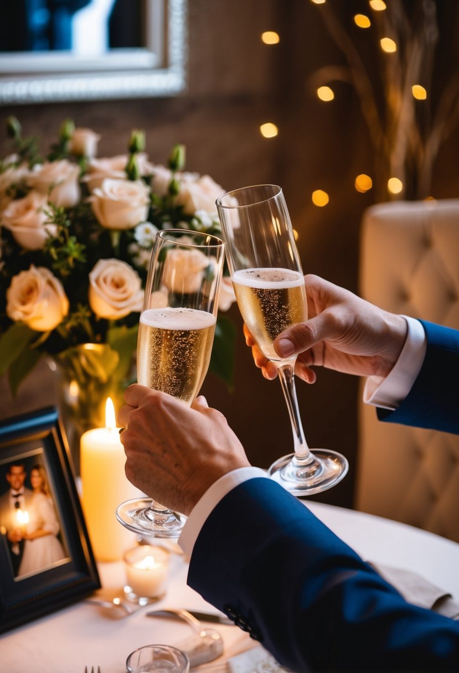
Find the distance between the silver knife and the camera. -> About 93.6 centimeters from the camera.
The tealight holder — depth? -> 95.8 centimeters.
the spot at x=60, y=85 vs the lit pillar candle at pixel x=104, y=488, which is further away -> the spot at x=60, y=85
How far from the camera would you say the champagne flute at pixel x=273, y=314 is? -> Roughly 86.2 centimeters from the viewpoint.
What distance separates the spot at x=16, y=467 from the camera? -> Roughly 97.9 centimeters.
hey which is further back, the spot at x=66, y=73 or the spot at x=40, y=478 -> The more distant is the spot at x=66, y=73.
